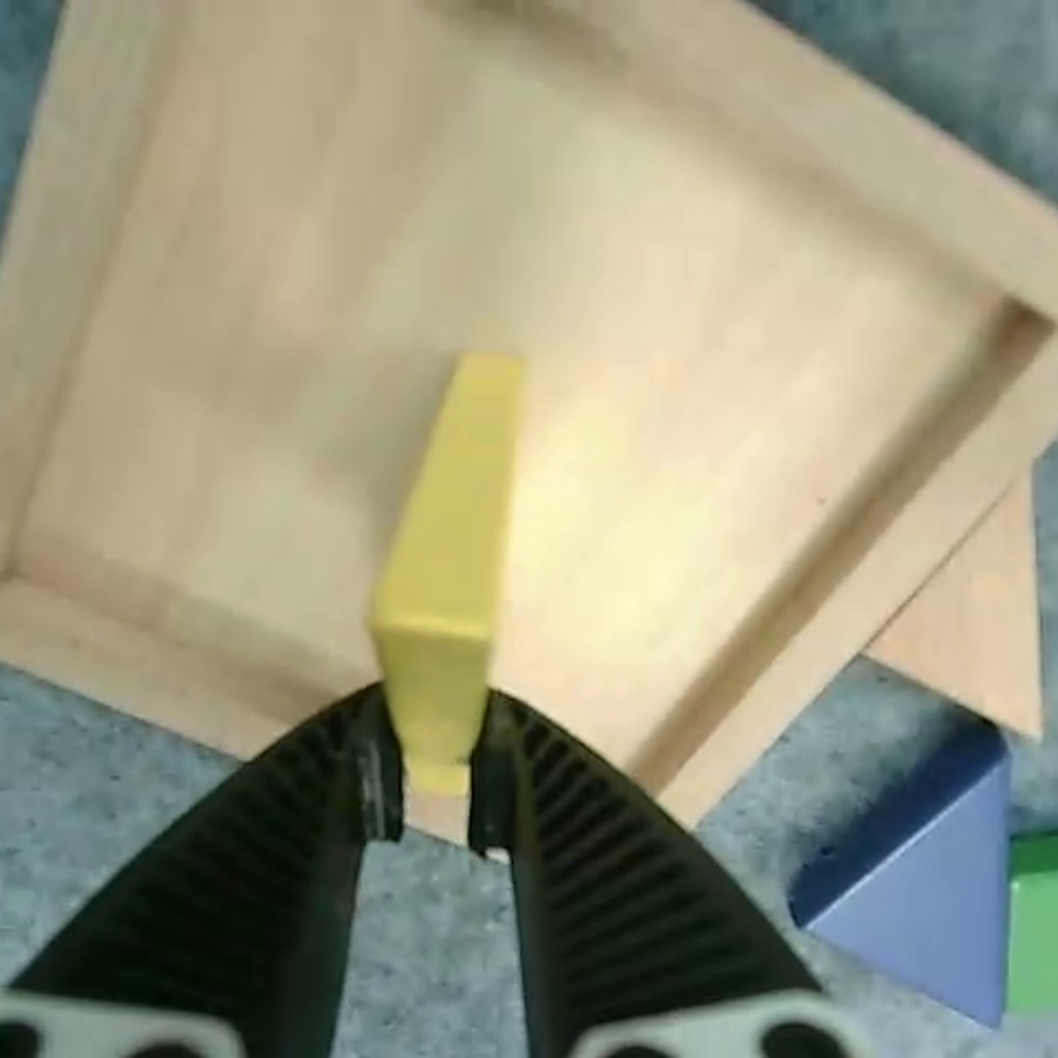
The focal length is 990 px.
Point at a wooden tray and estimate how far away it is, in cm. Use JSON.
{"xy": [803, 329], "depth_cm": 12.6}
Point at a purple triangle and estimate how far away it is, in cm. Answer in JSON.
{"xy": [909, 893], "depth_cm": 16.5}
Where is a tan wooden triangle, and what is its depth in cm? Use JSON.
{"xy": [964, 638], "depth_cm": 13.9}
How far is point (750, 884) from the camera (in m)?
0.177
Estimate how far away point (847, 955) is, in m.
0.187
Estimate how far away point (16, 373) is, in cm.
12.2
